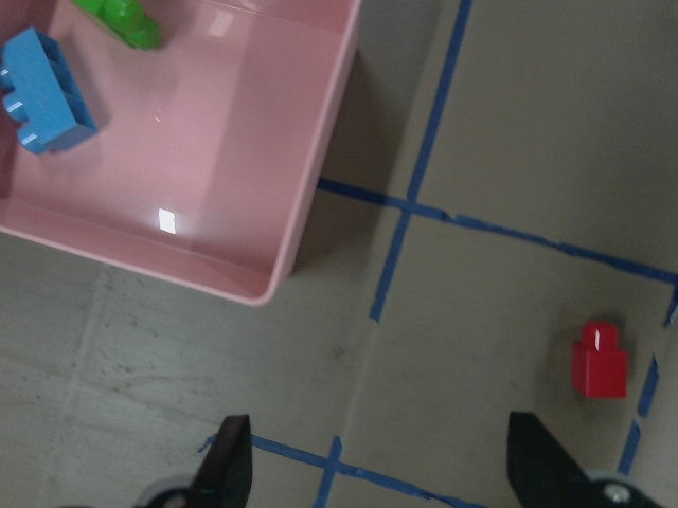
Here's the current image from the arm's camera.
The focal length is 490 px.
Tip to tip, the red brick measures about 60 mm.
